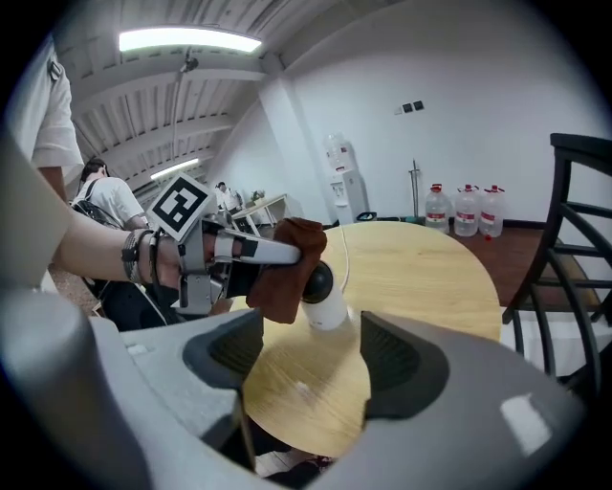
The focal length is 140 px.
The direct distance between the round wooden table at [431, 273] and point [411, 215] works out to 1.70 m.
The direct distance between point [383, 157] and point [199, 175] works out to 6.55 m.
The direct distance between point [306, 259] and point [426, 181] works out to 1.78 m.
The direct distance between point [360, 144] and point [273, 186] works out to 1.93 m.
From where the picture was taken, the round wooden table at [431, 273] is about 0.21 m away.
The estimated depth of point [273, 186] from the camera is 2.85 m.
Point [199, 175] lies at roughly 4.77 m from the camera.
